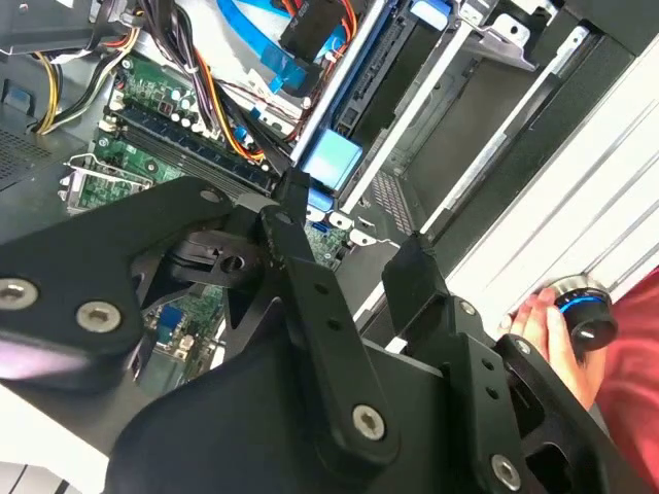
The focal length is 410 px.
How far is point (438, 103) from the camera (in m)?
0.34
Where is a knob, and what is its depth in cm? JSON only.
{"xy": [582, 298], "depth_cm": 41.2}
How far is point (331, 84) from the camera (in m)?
0.20
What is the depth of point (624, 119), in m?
0.35
